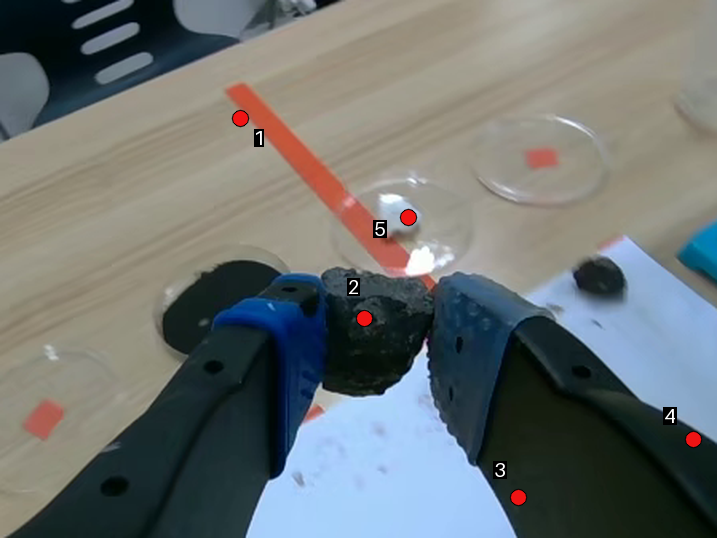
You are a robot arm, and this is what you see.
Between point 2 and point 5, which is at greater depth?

Point 5.

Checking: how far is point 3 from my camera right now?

Approximately 11.5 cm.

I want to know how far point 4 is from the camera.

Approximately 8.5 cm.

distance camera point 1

Approximately 52.0 cm.

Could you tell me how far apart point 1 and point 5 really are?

Approximately 19.0 cm.

